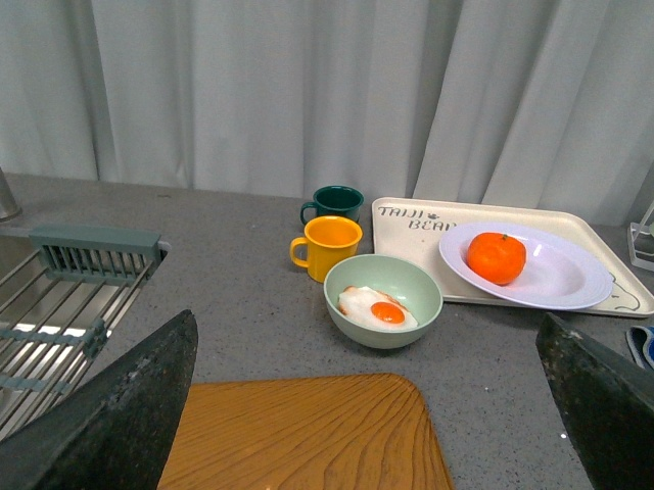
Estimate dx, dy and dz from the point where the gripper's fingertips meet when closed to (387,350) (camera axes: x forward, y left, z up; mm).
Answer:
(357, -59, -94)

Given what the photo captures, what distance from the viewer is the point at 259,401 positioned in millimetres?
382

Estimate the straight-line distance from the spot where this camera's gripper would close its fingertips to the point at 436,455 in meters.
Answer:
0.30

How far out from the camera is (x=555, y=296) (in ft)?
1.81

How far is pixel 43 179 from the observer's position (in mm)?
792

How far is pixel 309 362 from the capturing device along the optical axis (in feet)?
1.43

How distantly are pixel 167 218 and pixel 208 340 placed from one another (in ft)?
1.03

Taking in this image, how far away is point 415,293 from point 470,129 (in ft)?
1.06

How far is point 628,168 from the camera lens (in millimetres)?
674

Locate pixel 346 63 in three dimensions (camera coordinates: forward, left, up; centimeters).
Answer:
(62.7, -3.2, 28.9)

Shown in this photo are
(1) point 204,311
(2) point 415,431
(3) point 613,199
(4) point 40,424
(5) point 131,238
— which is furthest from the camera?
(3) point 613,199

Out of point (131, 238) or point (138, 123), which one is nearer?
point (131, 238)

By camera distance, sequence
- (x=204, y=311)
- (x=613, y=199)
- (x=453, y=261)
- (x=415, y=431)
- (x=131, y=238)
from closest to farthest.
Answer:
1. (x=415, y=431)
2. (x=204, y=311)
3. (x=453, y=261)
4. (x=131, y=238)
5. (x=613, y=199)

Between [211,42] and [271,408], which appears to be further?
[211,42]

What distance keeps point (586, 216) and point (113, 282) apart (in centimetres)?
81.1

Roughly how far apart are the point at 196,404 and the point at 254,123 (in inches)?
18.83

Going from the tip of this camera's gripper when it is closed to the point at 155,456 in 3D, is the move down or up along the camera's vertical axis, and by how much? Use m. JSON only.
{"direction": "down", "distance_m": 0.023}

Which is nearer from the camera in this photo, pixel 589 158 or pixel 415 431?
pixel 415 431

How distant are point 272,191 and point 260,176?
0.04m

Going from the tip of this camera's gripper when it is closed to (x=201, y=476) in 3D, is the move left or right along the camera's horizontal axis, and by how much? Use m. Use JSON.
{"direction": "left", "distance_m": 0.109}

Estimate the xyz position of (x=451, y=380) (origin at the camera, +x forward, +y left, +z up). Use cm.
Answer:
(42.7, -13.1, -13.6)

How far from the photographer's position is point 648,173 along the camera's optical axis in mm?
682

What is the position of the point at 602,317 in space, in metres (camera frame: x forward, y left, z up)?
(0.525, -0.359, -0.087)

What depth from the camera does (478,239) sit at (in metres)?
0.56

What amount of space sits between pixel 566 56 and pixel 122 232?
0.71 m

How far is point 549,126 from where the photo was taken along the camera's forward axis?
63.8cm

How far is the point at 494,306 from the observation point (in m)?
0.53
